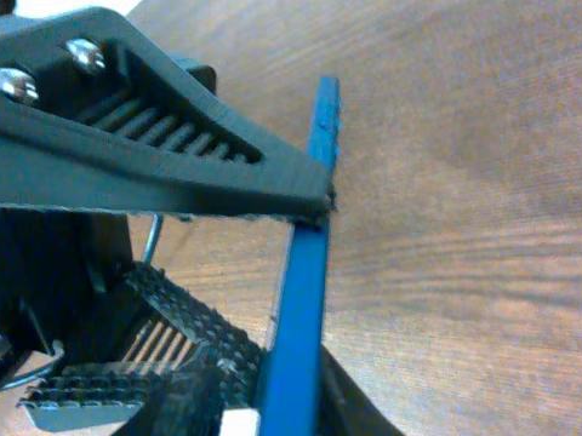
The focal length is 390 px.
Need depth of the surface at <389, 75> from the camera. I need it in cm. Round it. 25 cm
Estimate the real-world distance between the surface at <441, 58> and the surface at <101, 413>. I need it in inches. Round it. 9 in
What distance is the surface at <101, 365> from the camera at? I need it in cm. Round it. 13 cm
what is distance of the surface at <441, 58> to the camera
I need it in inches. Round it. 9 in
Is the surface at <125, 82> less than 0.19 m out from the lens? yes
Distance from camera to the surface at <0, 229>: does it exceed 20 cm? no
